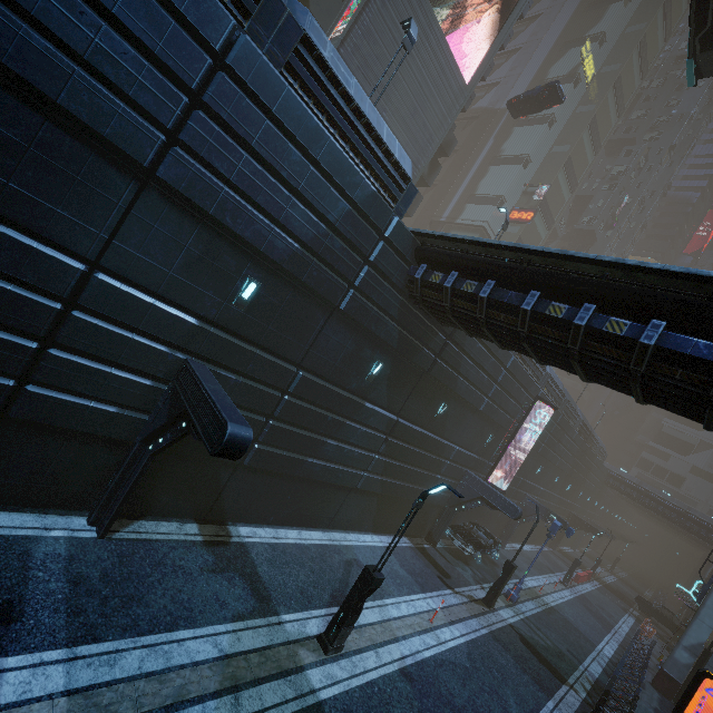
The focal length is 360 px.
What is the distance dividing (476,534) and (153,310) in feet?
77.4

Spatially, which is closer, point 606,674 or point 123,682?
point 123,682

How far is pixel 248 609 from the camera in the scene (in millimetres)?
9562

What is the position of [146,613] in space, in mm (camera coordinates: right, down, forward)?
(-4666, 5706, 7922)

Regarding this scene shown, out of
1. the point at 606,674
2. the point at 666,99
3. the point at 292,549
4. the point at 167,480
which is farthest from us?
the point at 666,99

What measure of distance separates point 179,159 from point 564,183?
5322 cm

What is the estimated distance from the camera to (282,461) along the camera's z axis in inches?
496

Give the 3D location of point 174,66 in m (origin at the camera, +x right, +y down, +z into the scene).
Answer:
(-3.62, -5.76, 7.08)

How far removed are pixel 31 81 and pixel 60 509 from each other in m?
9.34

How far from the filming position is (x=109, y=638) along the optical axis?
23.1ft

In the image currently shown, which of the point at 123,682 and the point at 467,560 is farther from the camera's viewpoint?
the point at 467,560

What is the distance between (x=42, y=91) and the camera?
6.20 metres

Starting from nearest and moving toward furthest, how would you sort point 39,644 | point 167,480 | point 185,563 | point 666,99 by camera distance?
point 39,644
point 185,563
point 167,480
point 666,99

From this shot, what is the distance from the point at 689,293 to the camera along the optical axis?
23.4 ft

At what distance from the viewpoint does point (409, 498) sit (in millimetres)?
18812

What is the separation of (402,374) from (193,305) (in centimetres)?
880

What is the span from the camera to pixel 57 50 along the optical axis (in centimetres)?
615

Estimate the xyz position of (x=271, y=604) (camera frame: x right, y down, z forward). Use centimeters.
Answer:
(-243, 708, 1018)

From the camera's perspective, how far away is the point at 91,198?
7.24 meters

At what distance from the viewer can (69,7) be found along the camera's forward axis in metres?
6.02

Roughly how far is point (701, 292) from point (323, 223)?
29.5ft

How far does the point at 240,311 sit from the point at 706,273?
33.8 ft

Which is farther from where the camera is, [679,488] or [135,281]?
[679,488]
